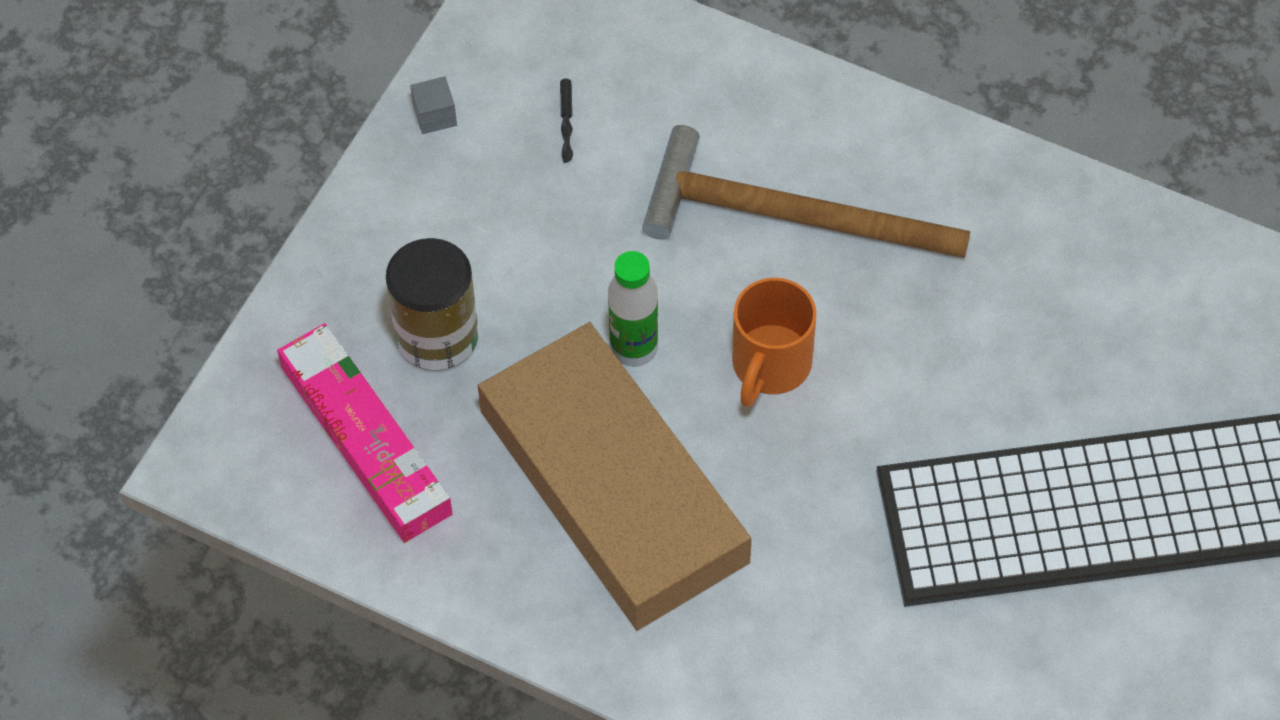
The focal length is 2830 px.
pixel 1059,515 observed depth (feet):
7.9
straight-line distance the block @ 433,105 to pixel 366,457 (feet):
1.2
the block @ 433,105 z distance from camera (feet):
8.5
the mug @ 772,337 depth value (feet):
8.2
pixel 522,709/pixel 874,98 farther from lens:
pixel 522,709
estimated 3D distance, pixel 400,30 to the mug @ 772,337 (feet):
3.8
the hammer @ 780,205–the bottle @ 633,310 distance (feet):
0.7
